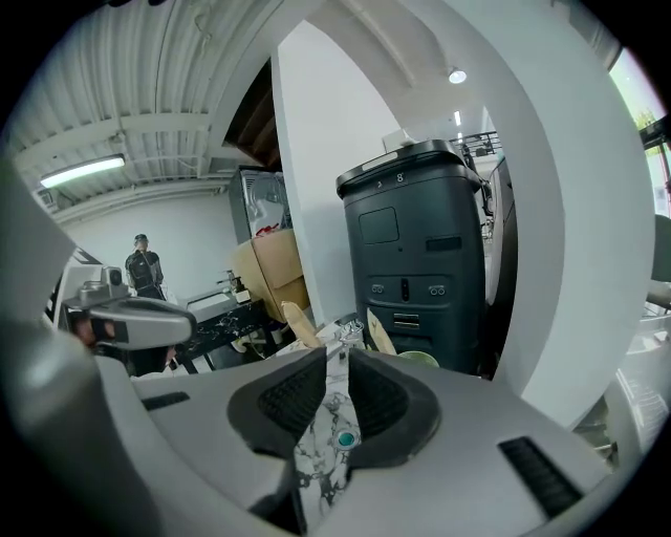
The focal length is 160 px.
The vector from the wooden toothbrush at (298, 321) to point (257, 175) has a length of 163.4 cm.
Of point (203, 219) and the wooden toothbrush at (298, 321), the more distant from the viewpoint is point (203, 219).
Seen from the camera, point (283, 215) lies at a depth of 156.5 cm.
From the camera, point (257, 175) is more distant than point (441, 298) by 86.5 cm.
